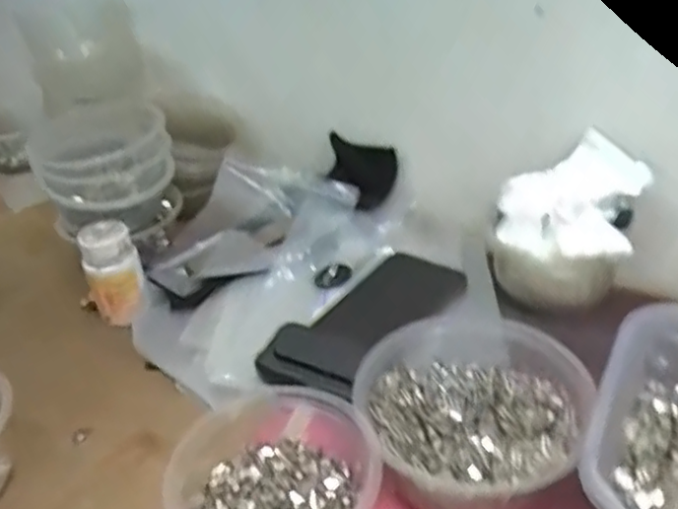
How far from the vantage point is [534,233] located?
1.745 feet

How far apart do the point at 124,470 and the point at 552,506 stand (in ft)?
0.91

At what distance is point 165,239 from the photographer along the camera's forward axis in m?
0.63

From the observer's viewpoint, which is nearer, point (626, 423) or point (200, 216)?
point (626, 423)

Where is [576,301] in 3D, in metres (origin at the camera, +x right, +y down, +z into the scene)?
(0.182, 0.036, 0.526)

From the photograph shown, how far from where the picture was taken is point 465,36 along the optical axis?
738 mm

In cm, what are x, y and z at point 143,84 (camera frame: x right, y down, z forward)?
(-20.7, -18.0, 72.8)

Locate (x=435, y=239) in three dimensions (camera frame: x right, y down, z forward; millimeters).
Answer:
(90, -14, 647)

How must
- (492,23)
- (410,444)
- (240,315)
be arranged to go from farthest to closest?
1. (492,23)
2. (240,315)
3. (410,444)

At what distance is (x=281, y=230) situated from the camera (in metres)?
0.64

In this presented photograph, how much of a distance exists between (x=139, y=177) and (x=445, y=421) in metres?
0.35

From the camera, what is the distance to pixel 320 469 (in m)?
0.41

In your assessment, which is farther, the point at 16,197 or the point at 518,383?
the point at 16,197

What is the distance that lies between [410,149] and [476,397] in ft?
1.19

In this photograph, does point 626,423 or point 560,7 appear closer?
point 626,423

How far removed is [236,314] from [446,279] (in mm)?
181

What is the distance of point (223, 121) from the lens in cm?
72.1

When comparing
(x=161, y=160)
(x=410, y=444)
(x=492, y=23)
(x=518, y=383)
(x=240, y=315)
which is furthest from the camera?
(x=492, y=23)

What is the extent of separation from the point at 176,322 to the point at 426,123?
1.161ft

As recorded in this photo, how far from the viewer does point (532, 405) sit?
1.396 ft

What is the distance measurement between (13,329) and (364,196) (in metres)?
0.35

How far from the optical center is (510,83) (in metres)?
0.80

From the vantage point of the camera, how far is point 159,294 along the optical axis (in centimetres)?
58.8
